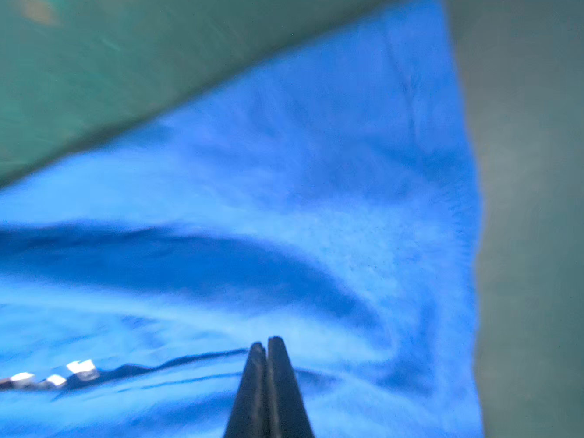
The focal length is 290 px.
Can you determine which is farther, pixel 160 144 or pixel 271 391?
pixel 160 144

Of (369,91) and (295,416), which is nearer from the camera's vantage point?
(295,416)

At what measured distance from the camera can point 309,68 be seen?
0.371ft

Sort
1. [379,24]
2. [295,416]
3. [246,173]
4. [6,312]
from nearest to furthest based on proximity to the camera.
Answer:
[295,416] → [379,24] → [246,173] → [6,312]

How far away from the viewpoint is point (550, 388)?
171mm

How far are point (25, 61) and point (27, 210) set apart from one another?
0.224 ft

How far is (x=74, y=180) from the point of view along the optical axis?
0.428 ft

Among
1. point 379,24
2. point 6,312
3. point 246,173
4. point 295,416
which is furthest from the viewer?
point 6,312

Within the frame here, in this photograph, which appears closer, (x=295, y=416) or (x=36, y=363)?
(x=295, y=416)

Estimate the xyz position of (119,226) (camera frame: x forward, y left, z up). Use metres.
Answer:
(0.140, 0.087, -0.003)

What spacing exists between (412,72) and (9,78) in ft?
0.569

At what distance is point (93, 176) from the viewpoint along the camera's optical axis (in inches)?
5.10

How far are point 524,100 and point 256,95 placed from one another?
10.1 cm

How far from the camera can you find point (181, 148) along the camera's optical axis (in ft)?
0.410

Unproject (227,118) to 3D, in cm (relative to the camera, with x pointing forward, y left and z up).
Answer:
(12.1, 2.8, 4.0)

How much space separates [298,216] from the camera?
13.5 cm

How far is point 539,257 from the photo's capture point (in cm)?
14.3

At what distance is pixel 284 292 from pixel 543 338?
0.409 ft

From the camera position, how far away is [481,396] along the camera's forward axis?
175 millimetres

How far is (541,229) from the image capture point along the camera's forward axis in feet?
0.451

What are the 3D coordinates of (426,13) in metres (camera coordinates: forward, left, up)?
(0.106, -0.048, 0.069)

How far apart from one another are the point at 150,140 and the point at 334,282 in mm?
106
